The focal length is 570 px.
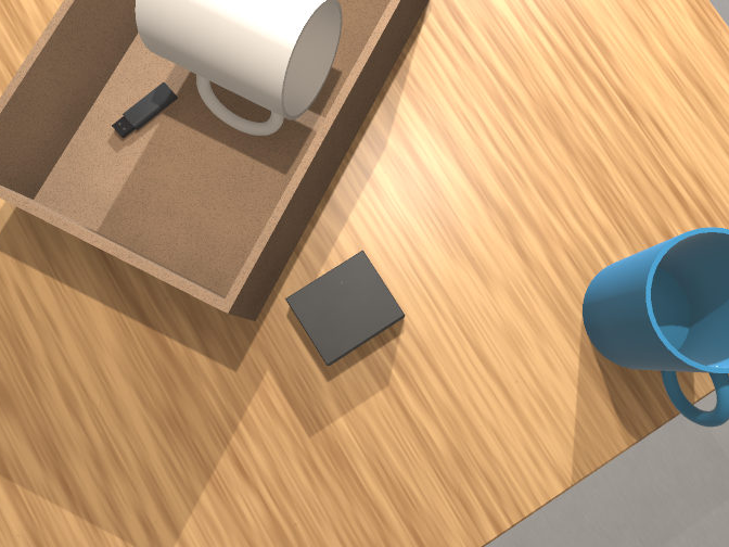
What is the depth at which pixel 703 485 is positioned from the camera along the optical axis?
4.175 feet

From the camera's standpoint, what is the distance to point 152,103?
0.456 meters

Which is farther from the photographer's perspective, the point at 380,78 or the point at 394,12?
the point at 380,78

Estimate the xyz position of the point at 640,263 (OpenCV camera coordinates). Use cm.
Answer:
(17.2, -0.6, 34.4)

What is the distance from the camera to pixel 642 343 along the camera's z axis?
34.2cm

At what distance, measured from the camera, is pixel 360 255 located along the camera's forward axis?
41.7 cm

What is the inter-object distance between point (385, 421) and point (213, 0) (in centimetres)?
30.6

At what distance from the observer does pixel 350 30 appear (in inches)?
18.40

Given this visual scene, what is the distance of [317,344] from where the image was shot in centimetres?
40.9

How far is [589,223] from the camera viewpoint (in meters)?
0.439

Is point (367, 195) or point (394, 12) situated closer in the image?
point (394, 12)

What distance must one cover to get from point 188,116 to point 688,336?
0.423m

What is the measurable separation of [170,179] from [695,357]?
1.337ft

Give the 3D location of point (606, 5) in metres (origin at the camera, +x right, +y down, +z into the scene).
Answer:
(0.203, -0.225, 0.465)

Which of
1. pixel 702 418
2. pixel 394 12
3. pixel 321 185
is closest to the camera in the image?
pixel 702 418

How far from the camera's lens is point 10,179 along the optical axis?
426 mm

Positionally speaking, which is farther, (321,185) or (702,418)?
(321,185)

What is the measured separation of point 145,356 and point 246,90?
20.8cm

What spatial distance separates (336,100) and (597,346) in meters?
0.261

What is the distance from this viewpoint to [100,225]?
0.452 metres

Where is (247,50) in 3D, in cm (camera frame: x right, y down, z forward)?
(-7.3, -14.0, 36.4)

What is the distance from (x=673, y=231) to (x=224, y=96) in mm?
372

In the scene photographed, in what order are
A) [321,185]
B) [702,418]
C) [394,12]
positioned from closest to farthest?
1. [702,418]
2. [394,12]
3. [321,185]
